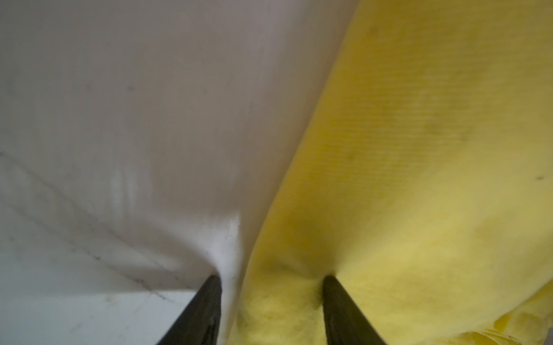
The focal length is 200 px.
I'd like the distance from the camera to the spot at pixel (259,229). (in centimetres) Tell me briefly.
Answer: Looks like 9 centimeters.
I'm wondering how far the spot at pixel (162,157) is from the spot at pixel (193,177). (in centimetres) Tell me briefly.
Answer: They're about 1 centimeter apart.
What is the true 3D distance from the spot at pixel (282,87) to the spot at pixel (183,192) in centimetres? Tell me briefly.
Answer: I get 5 centimeters.
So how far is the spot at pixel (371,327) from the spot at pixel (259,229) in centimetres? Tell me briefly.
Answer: They're about 5 centimeters apart.
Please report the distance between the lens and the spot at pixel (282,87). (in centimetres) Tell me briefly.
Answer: It's roughly 7 centimeters from the lens.
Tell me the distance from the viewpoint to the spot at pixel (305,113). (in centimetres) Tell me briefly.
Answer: Roughly 7 centimeters from the viewpoint.
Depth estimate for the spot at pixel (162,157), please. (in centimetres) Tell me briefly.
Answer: It's 6 centimeters away.
